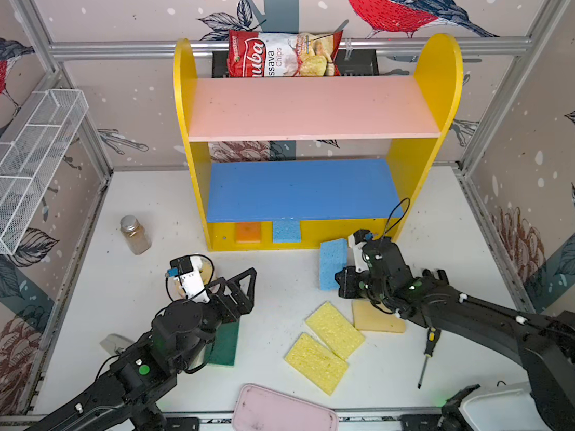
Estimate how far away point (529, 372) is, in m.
0.46
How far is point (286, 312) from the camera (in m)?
0.92
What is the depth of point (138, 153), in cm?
122.9
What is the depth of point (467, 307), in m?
0.57
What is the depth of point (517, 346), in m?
0.47
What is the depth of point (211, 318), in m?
0.65
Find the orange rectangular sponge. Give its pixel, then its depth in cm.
(247, 233), 104.5 cm
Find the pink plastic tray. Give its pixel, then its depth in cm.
(259, 414), 75.2 cm
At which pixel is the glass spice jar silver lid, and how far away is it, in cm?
(138, 239), 98.3 cm
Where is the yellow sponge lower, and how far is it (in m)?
(320, 365), 0.827 m
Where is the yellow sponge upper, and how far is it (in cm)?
(329, 323), 88.8 cm
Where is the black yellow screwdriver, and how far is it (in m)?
(432, 336), 0.858 m
